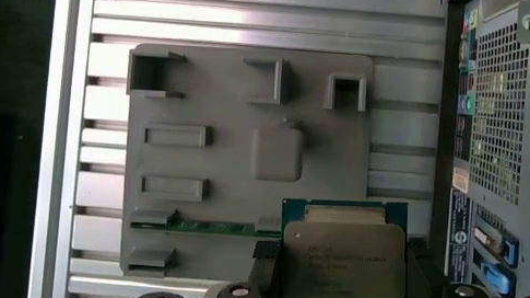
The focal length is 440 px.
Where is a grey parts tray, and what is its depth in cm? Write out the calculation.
Pixel: (237, 132)
Opposite edges: (127, 159), (366, 169)
Apparent size = √((366 - 127)² + (169 - 159)²) = 239 px
Physical size ≈ 21.6 cm
Depth = focal length · physical size / apparent size = 440 · 21.6 / 239 = 39.8 cm
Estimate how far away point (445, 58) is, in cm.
38.0
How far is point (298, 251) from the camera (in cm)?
15.1
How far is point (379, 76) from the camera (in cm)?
39.8
